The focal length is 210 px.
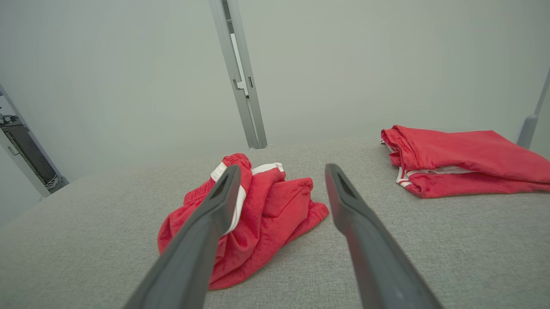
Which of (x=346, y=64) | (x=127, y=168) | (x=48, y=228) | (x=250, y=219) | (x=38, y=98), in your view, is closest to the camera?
(x=250, y=219)

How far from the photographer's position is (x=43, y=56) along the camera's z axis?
74.4 cm

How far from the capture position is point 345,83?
698mm

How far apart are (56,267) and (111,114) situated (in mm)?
724

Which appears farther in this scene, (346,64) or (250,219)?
(346,64)

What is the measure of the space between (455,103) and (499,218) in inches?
24.90

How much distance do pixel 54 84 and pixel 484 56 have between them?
4.978 feet

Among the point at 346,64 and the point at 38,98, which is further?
the point at 38,98

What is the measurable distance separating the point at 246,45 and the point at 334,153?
1.578 feet

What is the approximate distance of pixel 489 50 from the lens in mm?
612

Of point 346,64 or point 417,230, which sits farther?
point 346,64

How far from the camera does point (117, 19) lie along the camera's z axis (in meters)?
0.674

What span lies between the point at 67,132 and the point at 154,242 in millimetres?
971

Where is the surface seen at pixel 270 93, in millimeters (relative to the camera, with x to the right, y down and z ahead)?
(-11, -208, 738)

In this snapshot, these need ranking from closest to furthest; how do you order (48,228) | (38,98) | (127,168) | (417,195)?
(417,195) → (48,228) → (127,168) → (38,98)

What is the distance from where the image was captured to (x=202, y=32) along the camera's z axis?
2.207 ft

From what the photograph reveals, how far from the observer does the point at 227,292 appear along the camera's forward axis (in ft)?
0.692

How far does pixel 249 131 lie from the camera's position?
81.4cm

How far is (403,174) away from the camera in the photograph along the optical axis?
315mm

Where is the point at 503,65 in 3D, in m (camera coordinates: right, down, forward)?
(0.721, -0.277, 0.625)

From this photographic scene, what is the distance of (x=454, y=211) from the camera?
0.245 m

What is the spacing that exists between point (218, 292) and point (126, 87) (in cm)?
84.1

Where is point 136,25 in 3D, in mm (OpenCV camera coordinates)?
(-450, -422, 678)
